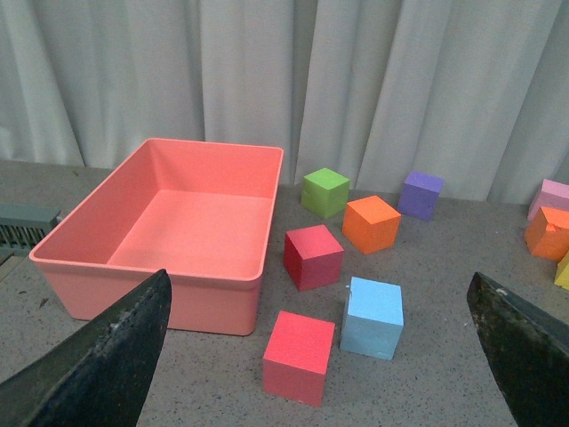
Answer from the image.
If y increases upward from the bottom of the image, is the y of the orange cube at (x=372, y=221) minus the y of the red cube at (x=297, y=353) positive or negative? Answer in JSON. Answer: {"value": "positive"}
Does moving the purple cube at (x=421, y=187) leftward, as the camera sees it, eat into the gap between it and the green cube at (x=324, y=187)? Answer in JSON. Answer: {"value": "yes"}
